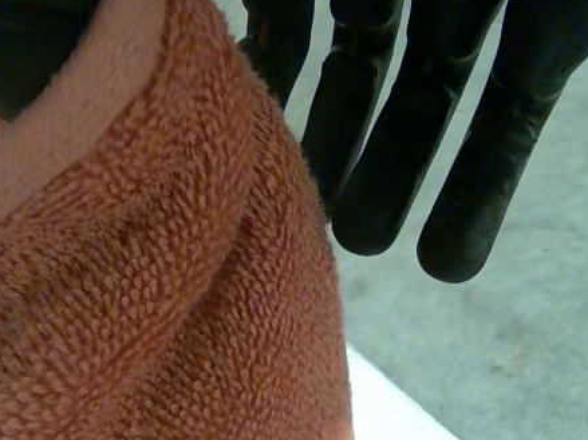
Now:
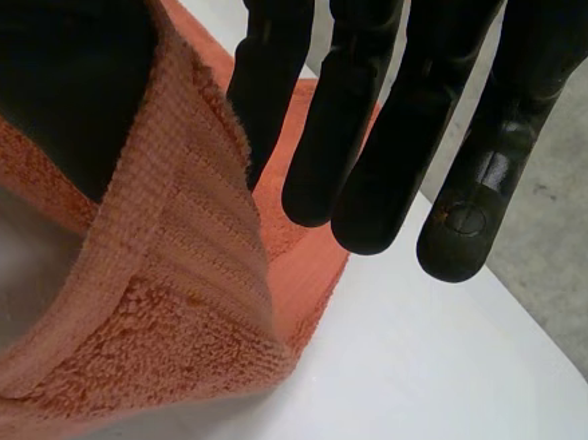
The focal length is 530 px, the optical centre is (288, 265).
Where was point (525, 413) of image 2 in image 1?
out of view
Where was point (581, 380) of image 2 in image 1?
out of view
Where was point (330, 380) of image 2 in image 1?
out of view
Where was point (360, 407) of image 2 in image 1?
out of view
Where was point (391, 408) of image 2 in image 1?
out of view
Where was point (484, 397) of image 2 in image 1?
out of view
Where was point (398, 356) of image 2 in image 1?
out of view
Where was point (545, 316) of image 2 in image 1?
out of view
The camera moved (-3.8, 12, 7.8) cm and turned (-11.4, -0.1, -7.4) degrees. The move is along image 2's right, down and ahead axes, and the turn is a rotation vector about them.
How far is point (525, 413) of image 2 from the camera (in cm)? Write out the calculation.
Match in image 1: out of view, so can't triangulate
Depth by eye ≈ 41.4 cm
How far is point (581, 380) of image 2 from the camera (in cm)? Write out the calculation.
Match in image 1: out of view, so can't triangulate
Depth by eye ≈ 62.7 cm
